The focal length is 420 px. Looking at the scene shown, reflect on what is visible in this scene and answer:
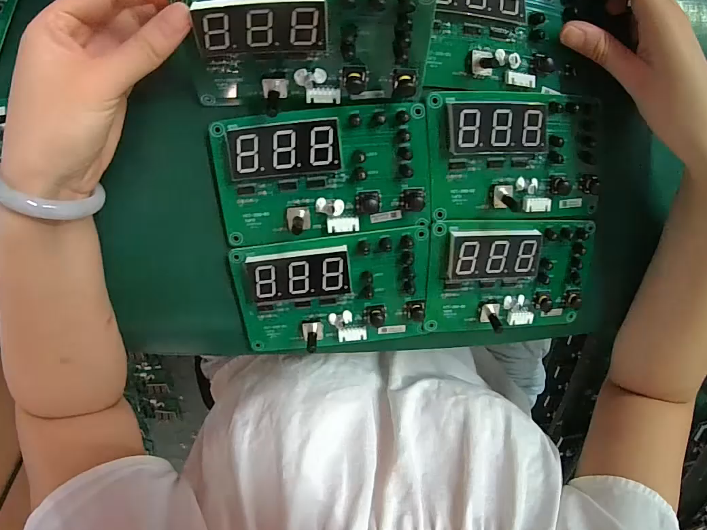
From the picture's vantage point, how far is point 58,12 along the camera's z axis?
12.8 cm

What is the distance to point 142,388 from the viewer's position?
995mm

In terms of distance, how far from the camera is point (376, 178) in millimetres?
234

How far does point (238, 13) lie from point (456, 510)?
29.6 cm

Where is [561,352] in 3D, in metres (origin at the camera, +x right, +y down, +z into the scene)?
(0.484, 0.186, 0.857)

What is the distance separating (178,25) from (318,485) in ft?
0.858

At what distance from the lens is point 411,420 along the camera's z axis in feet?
0.923

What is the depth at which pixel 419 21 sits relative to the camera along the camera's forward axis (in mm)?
171

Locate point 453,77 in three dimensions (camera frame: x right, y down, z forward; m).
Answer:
(0.061, -0.103, 0.216)

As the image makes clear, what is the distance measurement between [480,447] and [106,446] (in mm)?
252

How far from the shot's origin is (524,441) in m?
0.269

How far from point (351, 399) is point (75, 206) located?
0.704 ft

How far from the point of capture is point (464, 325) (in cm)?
27.5

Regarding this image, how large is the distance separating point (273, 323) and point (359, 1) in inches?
7.74

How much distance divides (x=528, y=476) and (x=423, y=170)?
21.5cm

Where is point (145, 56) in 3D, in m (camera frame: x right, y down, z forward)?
(-0.087, -0.095, 0.152)

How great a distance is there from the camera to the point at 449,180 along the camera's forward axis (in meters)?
0.237

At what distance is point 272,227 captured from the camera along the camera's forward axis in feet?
0.798
